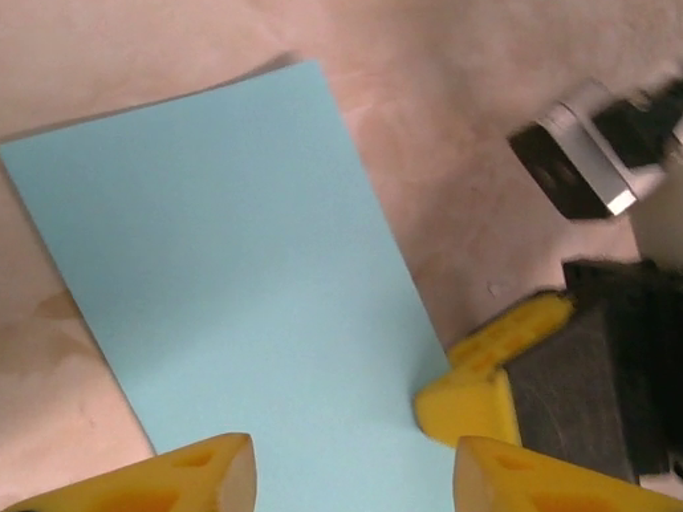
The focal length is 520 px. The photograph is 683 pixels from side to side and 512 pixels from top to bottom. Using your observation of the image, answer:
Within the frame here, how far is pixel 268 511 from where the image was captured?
0.518 feet

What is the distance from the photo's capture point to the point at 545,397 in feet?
0.503

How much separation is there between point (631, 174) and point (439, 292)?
84 millimetres

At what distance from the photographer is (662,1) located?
396 millimetres

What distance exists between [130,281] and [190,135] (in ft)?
0.150

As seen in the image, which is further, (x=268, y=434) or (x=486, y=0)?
(x=486, y=0)

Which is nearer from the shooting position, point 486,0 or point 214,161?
point 214,161

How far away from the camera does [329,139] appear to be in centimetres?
18.5

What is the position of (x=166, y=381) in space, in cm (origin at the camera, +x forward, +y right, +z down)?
(14.3, -4.8, 3.4)

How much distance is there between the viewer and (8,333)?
0.122 meters

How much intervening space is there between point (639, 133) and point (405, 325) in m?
0.101

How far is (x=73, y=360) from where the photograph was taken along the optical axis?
129 millimetres

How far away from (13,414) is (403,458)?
130 mm

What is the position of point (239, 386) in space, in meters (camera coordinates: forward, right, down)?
(0.156, -0.030, 0.039)

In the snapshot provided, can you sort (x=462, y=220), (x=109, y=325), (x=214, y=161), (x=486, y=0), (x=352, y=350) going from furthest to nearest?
(x=486, y=0) > (x=462, y=220) > (x=352, y=350) > (x=214, y=161) > (x=109, y=325)

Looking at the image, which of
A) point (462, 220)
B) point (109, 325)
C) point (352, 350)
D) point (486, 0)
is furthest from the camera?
point (486, 0)

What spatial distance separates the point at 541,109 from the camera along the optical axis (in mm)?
275

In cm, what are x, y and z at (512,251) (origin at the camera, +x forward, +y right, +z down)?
(24.7, 8.2, -0.2)

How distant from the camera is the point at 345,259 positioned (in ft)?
0.606

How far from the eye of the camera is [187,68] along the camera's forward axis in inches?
6.11

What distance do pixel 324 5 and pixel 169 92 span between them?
0.235 feet

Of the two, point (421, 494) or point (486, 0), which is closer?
point (421, 494)

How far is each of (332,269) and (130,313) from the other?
0.225 ft
